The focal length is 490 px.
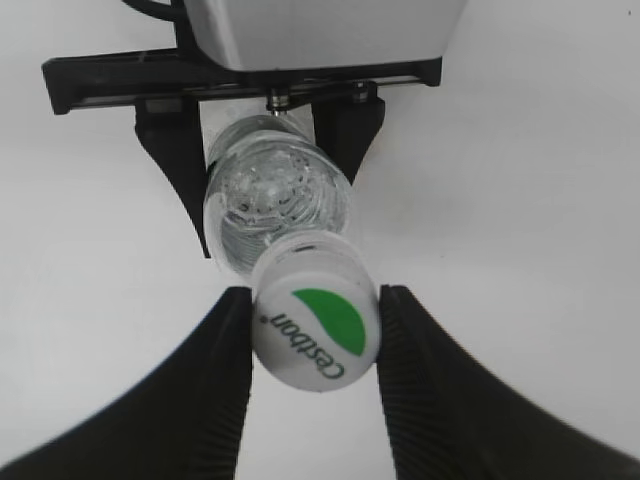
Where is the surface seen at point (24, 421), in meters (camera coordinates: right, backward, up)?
(-0.183, -0.304, -0.123)

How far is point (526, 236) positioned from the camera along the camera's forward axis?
1.035ft

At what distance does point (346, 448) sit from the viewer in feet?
1.121

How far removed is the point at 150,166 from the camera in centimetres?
27.2

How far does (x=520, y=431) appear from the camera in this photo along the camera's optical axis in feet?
0.213

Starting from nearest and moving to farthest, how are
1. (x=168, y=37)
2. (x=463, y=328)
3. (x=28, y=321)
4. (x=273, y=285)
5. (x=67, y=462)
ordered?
(x=67, y=462), (x=273, y=285), (x=168, y=37), (x=28, y=321), (x=463, y=328)

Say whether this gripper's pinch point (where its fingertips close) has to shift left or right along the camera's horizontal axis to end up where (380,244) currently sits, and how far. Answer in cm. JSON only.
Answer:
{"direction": "right", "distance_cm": 3.7}

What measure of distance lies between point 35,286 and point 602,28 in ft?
1.173

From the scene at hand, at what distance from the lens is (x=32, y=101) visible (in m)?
0.254

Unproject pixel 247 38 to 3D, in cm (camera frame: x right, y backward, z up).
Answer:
(-1.8, -11.8, 4.4)

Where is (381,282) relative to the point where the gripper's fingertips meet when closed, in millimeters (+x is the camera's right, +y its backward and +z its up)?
(39, -189, -13)

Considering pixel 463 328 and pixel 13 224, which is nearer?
pixel 13 224

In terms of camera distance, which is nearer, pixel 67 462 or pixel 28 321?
pixel 67 462

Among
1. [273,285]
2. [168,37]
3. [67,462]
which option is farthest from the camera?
[168,37]

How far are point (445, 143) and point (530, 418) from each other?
0.239m

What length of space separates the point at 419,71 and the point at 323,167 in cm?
7.6

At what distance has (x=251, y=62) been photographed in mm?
122

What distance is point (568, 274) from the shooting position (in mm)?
327

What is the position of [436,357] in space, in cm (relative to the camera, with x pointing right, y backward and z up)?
(2.0, -8.6, -2.4)

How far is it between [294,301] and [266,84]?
9.7cm

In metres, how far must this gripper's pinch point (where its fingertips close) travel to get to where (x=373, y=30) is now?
0.075

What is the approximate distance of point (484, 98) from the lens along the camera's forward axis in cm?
28.7

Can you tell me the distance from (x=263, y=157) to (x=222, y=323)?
0.084m

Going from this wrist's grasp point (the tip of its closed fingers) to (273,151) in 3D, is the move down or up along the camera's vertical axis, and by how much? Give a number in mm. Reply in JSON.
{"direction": "up", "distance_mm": 50}

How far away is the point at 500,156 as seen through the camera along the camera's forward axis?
11.75 inches

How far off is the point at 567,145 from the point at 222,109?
0.208 meters

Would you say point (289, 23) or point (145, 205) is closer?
point (289, 23)
